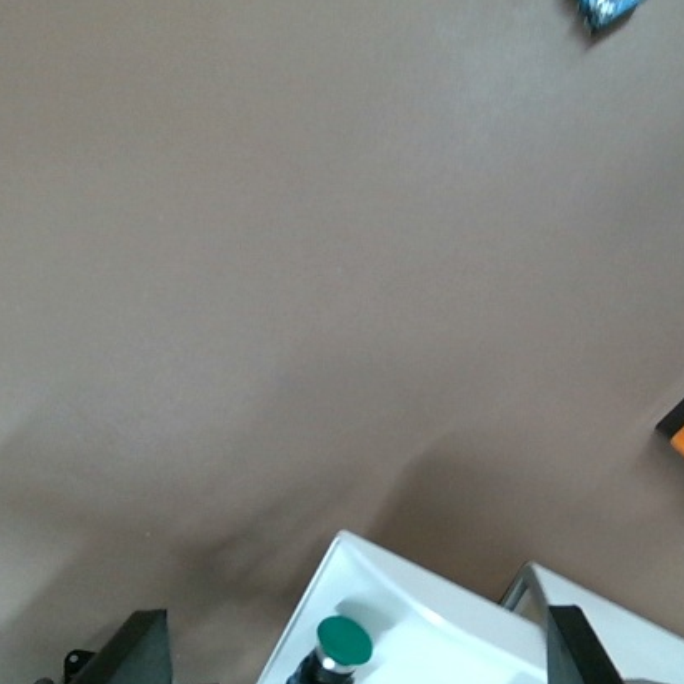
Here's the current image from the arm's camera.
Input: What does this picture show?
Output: A mostly bare brownish-grey surface with a white bin at the bottom containing a dark item with a green round top, black gripper fingers at the lower edge, and parts of a shiny blue object and a black-and-orange object at the edges.
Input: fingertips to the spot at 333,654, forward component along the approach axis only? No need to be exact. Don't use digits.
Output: Eight inches.
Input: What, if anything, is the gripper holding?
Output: Nothing that can be seen.
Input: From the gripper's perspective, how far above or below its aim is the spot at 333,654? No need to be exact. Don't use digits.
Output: Down by five inches.
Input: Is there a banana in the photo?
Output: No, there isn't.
